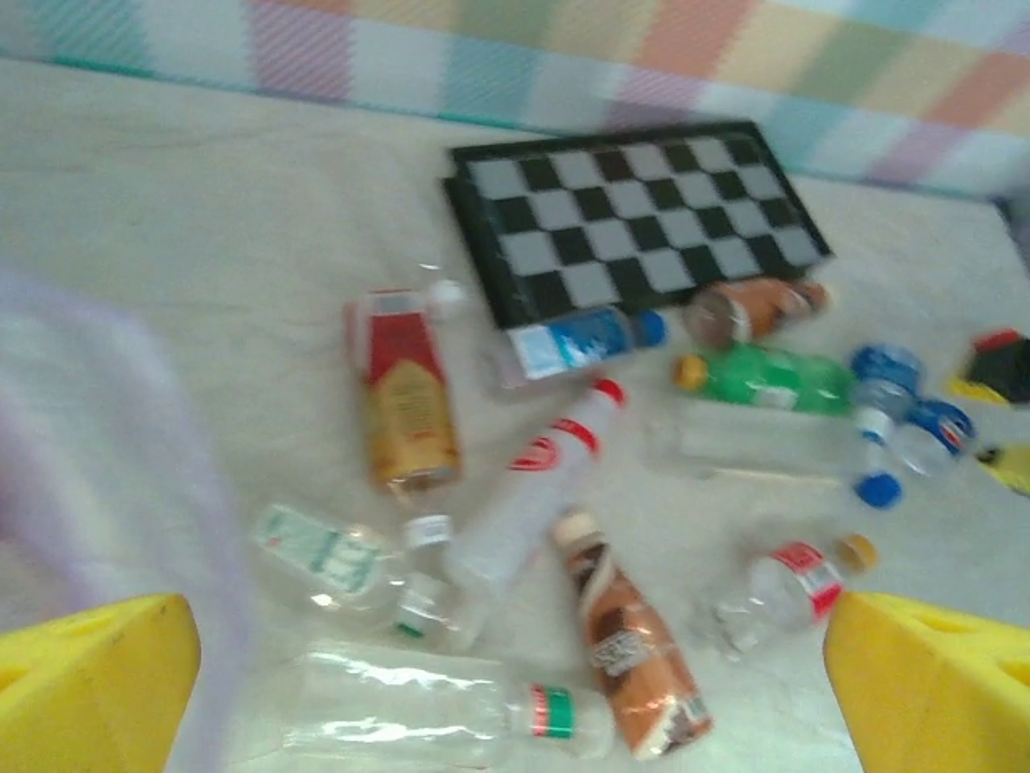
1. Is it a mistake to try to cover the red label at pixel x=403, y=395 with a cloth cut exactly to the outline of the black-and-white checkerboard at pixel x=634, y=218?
no
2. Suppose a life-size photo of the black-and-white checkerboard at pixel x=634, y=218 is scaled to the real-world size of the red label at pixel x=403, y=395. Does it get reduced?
yes
